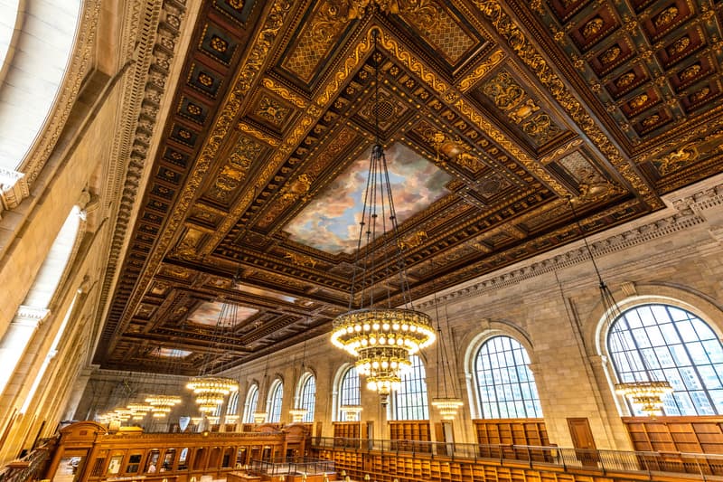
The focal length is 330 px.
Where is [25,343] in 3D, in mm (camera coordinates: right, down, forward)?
(-4271, 1299, 4148)

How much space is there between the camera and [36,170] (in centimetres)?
237

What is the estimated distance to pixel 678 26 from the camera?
15.0 feet

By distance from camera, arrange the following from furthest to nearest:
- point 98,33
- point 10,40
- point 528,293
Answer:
point 528,293 → point 98,33 → point 10,40

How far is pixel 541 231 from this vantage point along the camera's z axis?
9.16 meters

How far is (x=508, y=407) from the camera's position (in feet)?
33.4

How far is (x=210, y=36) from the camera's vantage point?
14.2 feet

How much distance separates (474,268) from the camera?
35.7ft

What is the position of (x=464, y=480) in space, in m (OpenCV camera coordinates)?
(3.03, 7.01, 9.54)

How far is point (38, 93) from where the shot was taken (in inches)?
96.0

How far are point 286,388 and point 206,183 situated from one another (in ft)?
55.6

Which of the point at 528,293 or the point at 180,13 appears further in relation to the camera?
the point at 528,293

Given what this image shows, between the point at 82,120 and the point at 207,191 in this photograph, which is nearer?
the point at 82,120

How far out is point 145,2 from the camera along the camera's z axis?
11.1 ft

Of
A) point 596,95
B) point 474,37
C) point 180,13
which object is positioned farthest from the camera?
point 596,95

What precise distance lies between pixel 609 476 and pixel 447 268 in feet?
21.0

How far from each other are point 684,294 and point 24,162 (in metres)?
11.3

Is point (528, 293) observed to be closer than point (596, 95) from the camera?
No

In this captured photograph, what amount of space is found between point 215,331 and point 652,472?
1758 centimetres

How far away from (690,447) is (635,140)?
6523 millimetres

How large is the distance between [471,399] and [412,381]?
287 centimetres

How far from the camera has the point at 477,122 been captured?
5.88 m

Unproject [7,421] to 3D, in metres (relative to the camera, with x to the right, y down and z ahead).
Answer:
(-4.89, 2.50, 4.51)
